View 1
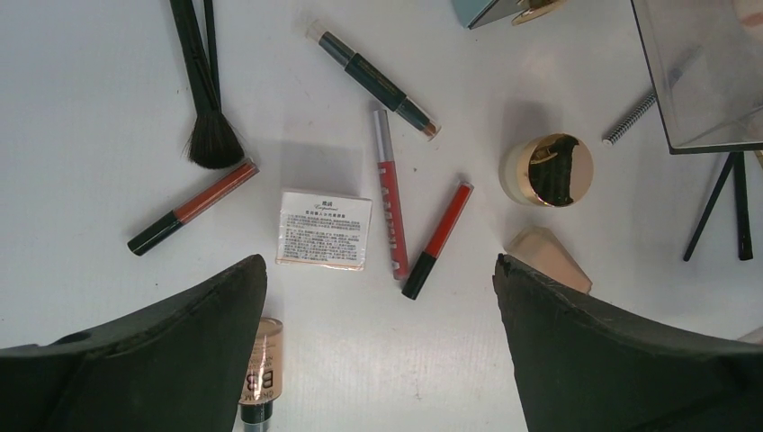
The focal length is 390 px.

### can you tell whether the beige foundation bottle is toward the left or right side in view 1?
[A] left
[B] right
A

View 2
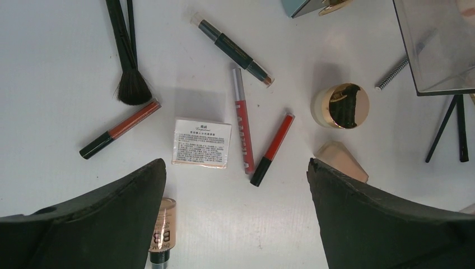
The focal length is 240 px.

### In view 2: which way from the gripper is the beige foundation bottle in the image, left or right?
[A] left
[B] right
A

